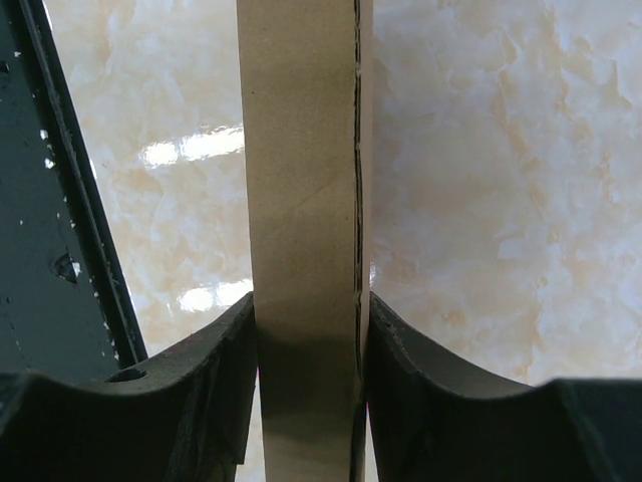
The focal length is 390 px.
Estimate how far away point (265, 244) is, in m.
0.11
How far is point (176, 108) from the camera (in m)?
0.23
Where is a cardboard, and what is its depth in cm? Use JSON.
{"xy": [306, 57], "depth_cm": 9.5}
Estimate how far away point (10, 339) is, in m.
0.26
